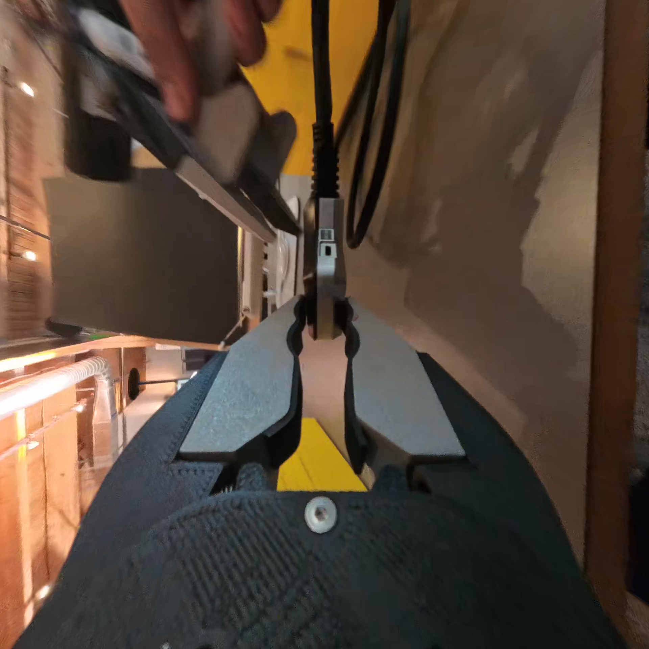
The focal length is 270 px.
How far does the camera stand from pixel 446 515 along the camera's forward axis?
0.050 metres

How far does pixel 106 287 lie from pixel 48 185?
23.7 centimetres

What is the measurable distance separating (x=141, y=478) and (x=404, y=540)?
0.055 metres

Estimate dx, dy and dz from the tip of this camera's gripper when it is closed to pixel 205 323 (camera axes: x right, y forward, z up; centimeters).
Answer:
(-20.4, 31.3, -1.3)

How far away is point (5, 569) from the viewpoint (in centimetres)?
314.8

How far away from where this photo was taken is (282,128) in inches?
7.26

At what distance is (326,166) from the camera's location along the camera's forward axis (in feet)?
0.403

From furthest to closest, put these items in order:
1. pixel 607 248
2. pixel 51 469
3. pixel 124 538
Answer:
pixel 51 469 > pixel 607 248 > pixel 124 538

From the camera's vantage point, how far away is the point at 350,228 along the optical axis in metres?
0.282

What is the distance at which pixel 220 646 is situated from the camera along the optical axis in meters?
0.037

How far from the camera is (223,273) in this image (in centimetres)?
44.7

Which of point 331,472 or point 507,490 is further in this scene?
point 331,472

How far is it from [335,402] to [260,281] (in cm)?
23.0

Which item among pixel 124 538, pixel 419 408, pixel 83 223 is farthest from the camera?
pixel 83 223

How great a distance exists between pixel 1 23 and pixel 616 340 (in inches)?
231.15

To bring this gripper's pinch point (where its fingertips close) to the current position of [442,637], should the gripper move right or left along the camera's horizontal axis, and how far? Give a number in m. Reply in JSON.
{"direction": "right", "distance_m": 0.017}

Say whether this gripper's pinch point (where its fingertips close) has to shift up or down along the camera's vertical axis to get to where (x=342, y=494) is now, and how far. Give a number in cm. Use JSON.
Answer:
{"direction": "down", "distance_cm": 4.7}

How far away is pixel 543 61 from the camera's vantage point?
0.391 feet

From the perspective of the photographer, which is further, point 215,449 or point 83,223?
point 83,223

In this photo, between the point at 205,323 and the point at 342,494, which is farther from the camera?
the point at 205,323

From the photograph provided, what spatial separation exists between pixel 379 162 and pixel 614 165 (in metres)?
0.161

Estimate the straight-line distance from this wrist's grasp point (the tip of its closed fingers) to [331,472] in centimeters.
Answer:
20.4

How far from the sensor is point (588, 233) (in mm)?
105

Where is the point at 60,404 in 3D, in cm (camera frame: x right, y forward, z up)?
(-412.2, 425.4, -125.4)

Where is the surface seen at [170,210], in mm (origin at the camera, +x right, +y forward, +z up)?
(-257, 453, 189)

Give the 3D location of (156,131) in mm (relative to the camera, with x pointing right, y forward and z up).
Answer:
(-91, 147, 104)

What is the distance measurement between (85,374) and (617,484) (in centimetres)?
511.1
